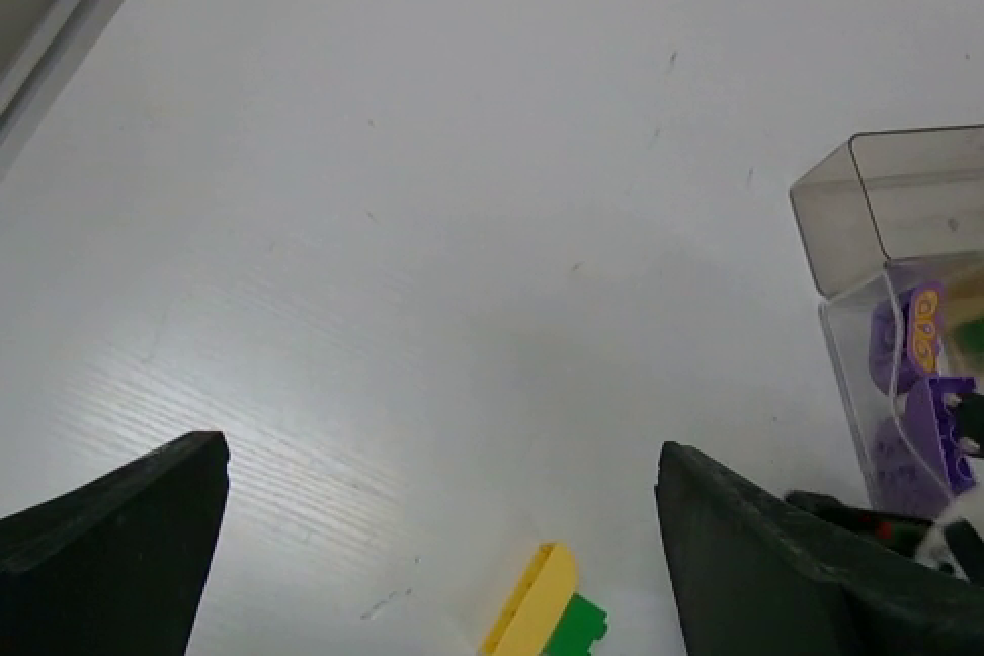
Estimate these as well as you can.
**If the curved yellow lego at x=521, y=632 should be pushed toward the purple lego at x=908, y=490, do the fingers go on its right or left side in the camera image?**
left

**For someone facing the camera, would it be right to tell them the purple lego at x=908, y=490 is on their right compared to the green lego at x=584, y=622?**
no

